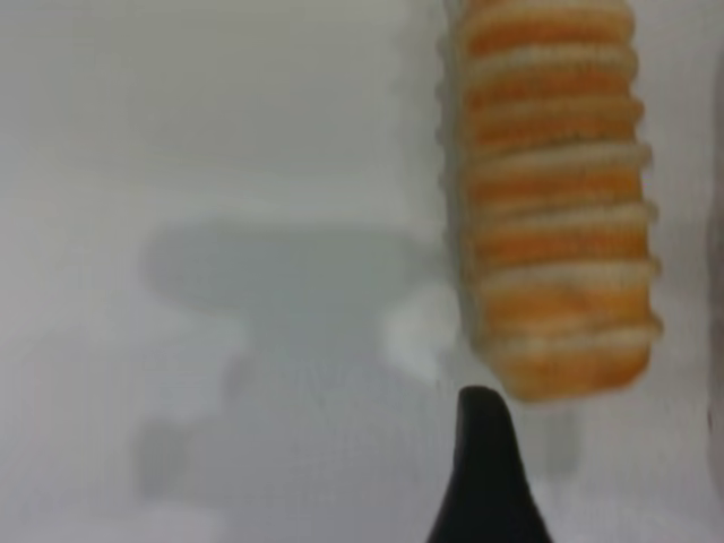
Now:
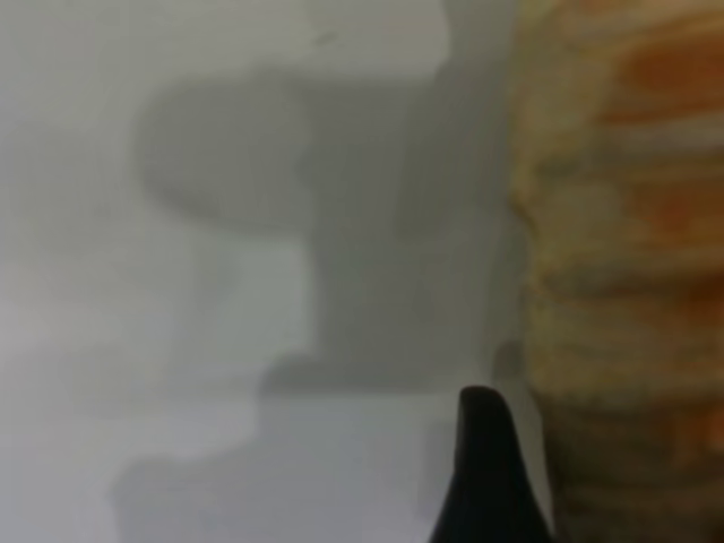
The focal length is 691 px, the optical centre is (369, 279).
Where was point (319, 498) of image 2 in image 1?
[417, 283]
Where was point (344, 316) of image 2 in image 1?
[438, 179]
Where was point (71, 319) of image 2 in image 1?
[290, 164]
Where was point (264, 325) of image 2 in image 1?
[394, 179]
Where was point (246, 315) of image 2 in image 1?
[384, 172]
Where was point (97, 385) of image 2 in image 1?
[300, 202]
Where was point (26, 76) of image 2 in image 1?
[282, 31]
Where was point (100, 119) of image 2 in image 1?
[318, 57]
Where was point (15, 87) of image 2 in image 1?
[275, 36]
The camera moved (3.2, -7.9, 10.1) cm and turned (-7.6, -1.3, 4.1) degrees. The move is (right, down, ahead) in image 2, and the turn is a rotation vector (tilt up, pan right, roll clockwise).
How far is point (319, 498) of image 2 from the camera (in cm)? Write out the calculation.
In image 1: (417, 283)
Lens distortion: small
Corrected for the turn = (417, 283) rotated by (7.6, 1.3, -4.1) degrees = (430, 187)
Parallax in y = 187 - 498 = -311 px
Pixels from centre = 187 - 279 = -92 px
Depth = (focal length · move down - pixels from centre · move ahead) / parallax = (691 · (-7.9) - (-92) · 10.1) / (-311) = (-5458.9 - (-929.2)) / (-311) = -4529.7 / (-311) = 14.6 cm
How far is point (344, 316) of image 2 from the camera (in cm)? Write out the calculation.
In image 1: (438, 179)
Lens distortion: small
Corrected for the turn = (438, 179) rotated by (7.6, 1.3, -4.1) degrees = (445, 77)
Parallax in y = 77 - 316 = -239 px
Pixels from centre = 77 - 279 = -202 px
Depth = (focal length · move down - pixels from centre · move ahead) / parallax = (691 · (-7.9) - (-202) · 10.1) / (-239) = (-5458.9 - (-2040.2)) / (-239) = -3418.7 / (-239) = 14.3 cm
